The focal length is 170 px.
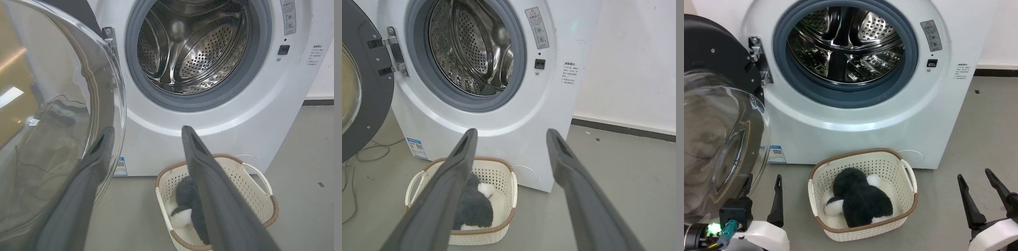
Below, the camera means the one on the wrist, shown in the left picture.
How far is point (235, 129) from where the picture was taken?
0.54m

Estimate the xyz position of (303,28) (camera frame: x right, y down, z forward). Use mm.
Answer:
(304, -215, 381)

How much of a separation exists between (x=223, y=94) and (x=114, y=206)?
52.4 cm

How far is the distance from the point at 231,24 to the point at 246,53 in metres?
0.34

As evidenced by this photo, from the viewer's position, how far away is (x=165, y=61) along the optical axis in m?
0.79

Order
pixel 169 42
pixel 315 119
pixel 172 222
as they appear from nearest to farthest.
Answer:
pixel 172 222 < pixel 169 42 < pixel 315 119

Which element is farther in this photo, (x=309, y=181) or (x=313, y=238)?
(x=309, y=181)

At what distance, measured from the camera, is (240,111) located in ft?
1.70

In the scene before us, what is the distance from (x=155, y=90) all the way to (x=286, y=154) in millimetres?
694

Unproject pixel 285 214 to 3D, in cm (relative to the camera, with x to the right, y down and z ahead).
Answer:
(39.5, 29.6, 59.1)

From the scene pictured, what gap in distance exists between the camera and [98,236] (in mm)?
525

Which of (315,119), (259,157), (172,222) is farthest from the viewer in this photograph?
(315,119)

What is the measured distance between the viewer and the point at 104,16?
13.89 inches

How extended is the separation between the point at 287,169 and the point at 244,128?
1.236ft

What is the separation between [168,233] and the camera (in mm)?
539

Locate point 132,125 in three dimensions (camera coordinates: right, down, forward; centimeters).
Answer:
(-10.5, 0.1, 51.0)

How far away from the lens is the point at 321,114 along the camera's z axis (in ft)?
3.43

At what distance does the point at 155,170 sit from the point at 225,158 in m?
0.25

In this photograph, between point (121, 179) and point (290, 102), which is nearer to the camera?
point (290, 102)

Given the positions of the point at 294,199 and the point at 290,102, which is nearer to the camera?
the point at 290,102

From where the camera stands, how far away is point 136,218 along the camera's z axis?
0.57 meters

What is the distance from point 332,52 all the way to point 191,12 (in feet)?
2.73

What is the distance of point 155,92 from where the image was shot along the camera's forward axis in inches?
18.57
